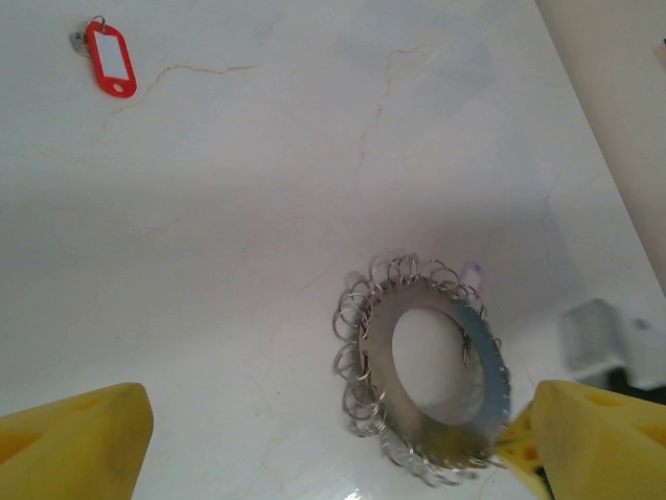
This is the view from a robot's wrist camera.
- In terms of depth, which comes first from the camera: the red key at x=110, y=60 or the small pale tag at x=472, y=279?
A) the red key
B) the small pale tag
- A
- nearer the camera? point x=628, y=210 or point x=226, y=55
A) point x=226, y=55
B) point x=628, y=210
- A
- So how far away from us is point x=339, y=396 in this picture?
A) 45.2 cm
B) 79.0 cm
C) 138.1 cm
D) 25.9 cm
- D
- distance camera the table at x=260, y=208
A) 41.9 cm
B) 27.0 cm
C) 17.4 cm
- B
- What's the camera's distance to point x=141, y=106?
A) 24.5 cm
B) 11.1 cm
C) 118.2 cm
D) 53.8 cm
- A
